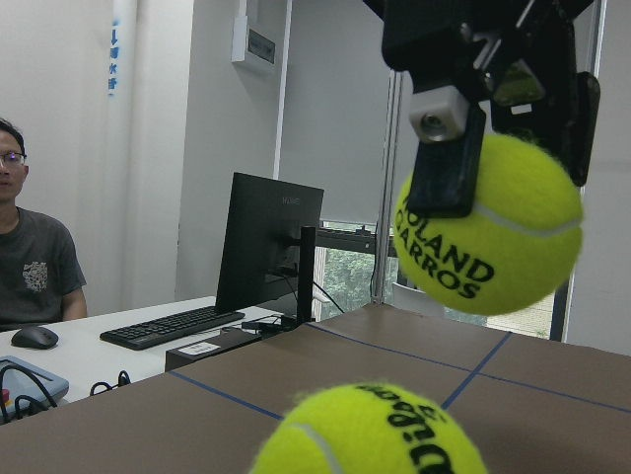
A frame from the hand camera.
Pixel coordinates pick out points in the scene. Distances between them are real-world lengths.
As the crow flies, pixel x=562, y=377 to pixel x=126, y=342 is 98.1 cm.
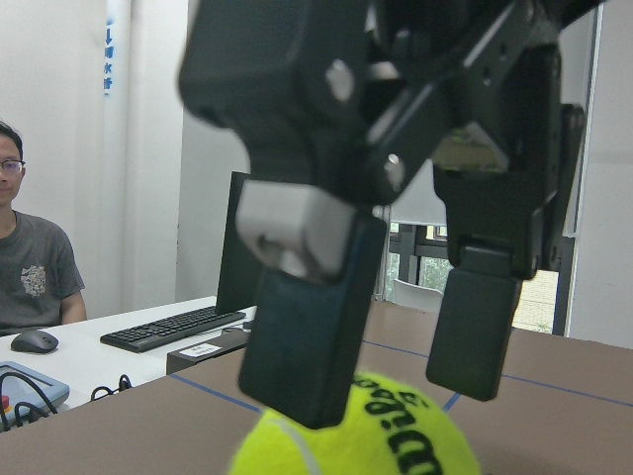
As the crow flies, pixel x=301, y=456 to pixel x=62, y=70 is 268.3 cm.
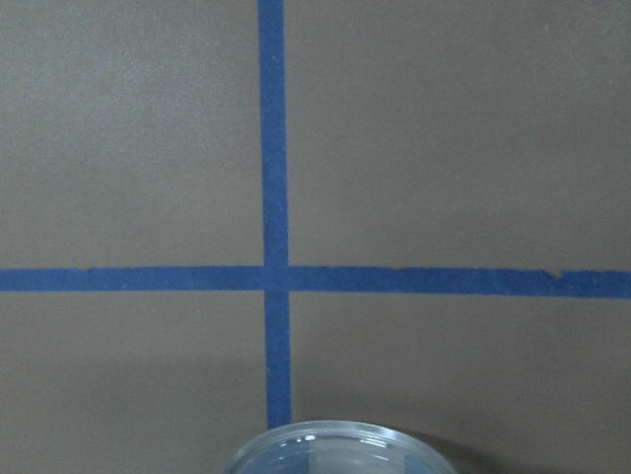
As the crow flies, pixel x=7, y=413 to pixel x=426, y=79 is 22.7 cm.
